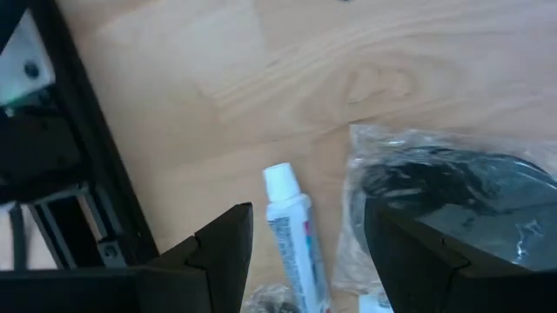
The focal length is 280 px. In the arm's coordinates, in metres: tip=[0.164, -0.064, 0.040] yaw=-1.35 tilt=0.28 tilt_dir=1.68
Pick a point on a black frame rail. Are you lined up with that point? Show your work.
Black frame rail: pixel (96, 165)
Going straight down, the gripper lands at: (325, 164)
Gap right in the picture ≈ -0.141 m
Gap up in the picture ≈ -0.006 m
Picture right, in the arm's axes = (cos(yaw), sin(yaw)) = (cos(-1.35), sin(-1.35)) = (0.219, -0.976)
Picture up, in the arm's axes = (-sin(yaw), cos(yaw)) = (0.976, 0.219)
Move = gap right × picture right + gap up × picture up = -0.141 × (0.219, -0.976) + (-0.006) × (0.976, 0.219) = (-0.037, 0.136) m
New position = tip + move = (0.164, -0.064) + (-0.037, 0.136) = (0.127, 0.072) m
Distance to move = √((-0.037)² + 0.136²) = 0.141 m
Lined up (within 0.02 m)? 0.141 ≥ 0.02, so no
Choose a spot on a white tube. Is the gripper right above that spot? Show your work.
White tube: pixel (291, 239)
Going straight down, the gripper lands at: (325, 164)
Gap right in the picture ≈ -0.013 m
Gap up in the picture ≈ -0.036 m
Picture right, in the arm's axes = (cos(yaw), sin(yaw)) = (cos(-1.35), sin(-1.35)) = (0.219, -0.976)
Picture up, in the arm's axes = (-sin(yaw), cos(yaw)) = (0.976, 0.219)
Move = gap right × picture right + gap up × picture up = -0.013 × (0.219, -0.976) + (-0.036) × (0.976, 0.219) = (-0.038, 0.005) m
New position = tip + move = (0.164, -0.064) + (-0.038, 0.005) = (0.126, -0.059) m
Distance to move = √((-0.038)² + 0.005²) = 0.038 m
Lined up (within 0.02 m)? 0.038 ≥ 0.02, so no
